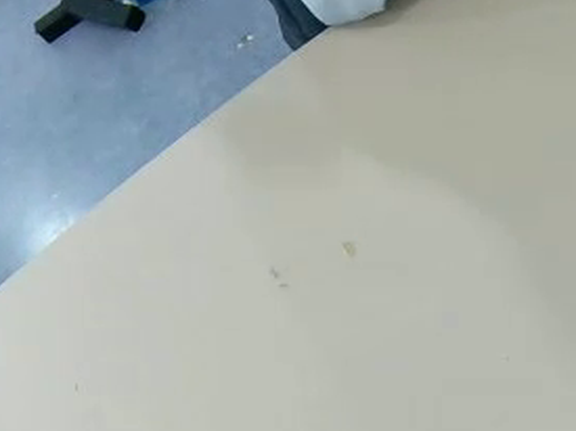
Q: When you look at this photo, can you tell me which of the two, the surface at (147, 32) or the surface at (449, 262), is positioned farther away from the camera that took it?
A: The surface at (147, 32)
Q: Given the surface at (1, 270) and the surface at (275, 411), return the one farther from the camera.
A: The surface at (1, 270)
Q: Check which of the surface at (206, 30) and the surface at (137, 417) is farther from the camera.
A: The surface at (206, 30)
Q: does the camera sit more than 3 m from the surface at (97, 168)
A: Nope
